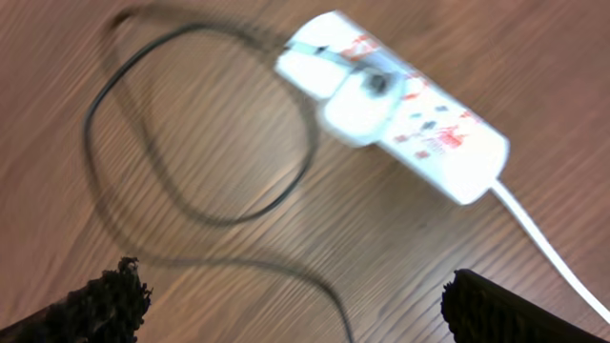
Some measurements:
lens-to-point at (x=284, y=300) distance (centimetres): 31.2
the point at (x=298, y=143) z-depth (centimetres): 29.4
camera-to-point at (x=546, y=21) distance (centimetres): 26.0
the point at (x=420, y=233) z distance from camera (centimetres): 29.0
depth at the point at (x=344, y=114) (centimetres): 23.5
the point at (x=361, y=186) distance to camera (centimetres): 29.2
